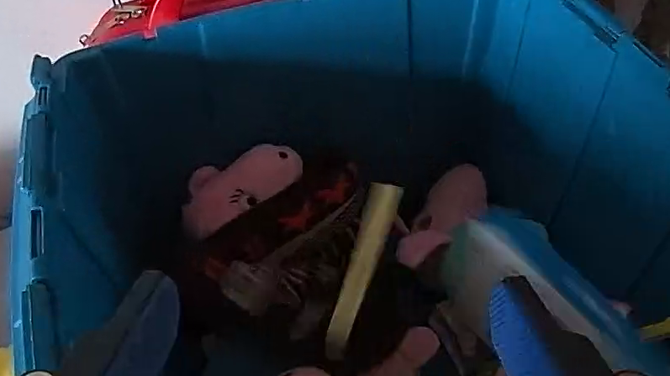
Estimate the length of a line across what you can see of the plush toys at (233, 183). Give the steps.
Physical span ≈ 10.5 cm
Edge pixels: (182, 215), (291, 149)
Apparent span = sqrt((291 - 182)^2 + (215 - 149)^2) = 127 px
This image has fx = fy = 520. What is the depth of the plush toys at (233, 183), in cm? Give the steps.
Depth = focal length * physical span / apparent span = 520 * 10.5 / 127 = 43.0 cm
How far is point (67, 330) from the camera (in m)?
0.194
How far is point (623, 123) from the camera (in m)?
0.331
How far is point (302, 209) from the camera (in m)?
0.399
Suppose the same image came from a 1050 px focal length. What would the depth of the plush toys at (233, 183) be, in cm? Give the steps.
Depth = focal length * physical span / apparent span = 1050 * 10.5 / 127 = 86.8 cm
